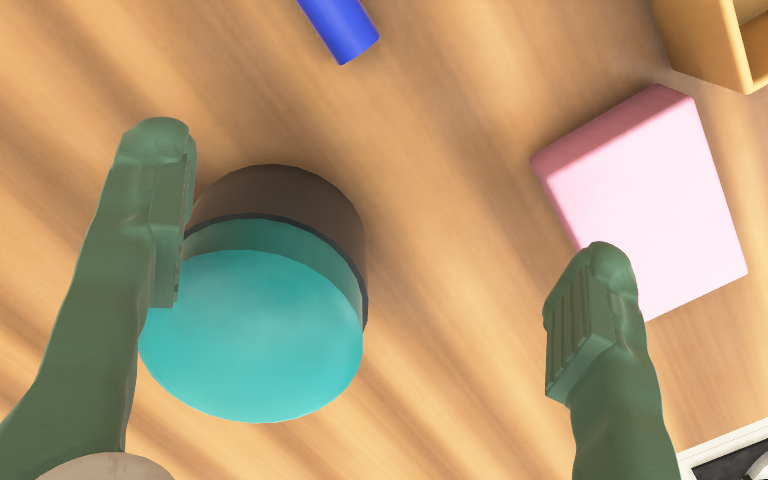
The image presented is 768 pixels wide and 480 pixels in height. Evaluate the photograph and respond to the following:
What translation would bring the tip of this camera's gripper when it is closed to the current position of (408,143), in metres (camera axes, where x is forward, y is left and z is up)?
(0.042, -0.008, 0.031)

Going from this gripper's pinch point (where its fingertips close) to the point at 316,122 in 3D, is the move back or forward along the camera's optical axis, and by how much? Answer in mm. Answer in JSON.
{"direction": "forward", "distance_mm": 37}

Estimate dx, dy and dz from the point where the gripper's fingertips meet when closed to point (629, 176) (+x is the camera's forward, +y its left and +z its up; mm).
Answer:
(29, -81, 17)

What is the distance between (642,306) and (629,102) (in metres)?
0.08

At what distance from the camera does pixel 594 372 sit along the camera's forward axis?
0.345 ft

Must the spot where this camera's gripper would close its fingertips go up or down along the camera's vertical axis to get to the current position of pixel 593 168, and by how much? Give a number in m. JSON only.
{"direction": "up", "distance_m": 0.020}

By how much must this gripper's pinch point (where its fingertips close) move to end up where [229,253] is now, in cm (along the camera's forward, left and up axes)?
(-0.6, 4.1, -0.7)

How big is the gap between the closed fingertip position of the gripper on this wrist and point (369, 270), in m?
0.07

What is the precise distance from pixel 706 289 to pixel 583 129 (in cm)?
8.0

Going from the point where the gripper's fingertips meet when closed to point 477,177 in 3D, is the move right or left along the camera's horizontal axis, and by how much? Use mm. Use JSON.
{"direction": "right", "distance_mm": 34}

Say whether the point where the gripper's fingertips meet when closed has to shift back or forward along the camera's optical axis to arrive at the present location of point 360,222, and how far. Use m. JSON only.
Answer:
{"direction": "forward", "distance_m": 0.053}

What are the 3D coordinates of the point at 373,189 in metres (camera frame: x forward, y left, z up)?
(0.186, 0.004, 0.019)

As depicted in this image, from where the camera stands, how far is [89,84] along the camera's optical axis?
16.3cm

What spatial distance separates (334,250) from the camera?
15.2 centimetres

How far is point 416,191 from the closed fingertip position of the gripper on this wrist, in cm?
5.5

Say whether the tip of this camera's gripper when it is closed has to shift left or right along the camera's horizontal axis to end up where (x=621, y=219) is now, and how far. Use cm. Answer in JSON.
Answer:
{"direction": "right", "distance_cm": 8.2}

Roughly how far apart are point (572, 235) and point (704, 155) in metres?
0.05

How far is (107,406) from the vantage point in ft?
0.21

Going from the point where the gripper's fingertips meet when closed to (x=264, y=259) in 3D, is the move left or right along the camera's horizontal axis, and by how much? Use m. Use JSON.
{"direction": "left", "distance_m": 0.032}

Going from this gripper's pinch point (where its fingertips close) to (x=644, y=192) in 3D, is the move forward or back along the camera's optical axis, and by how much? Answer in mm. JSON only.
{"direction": "forward", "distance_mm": 32}
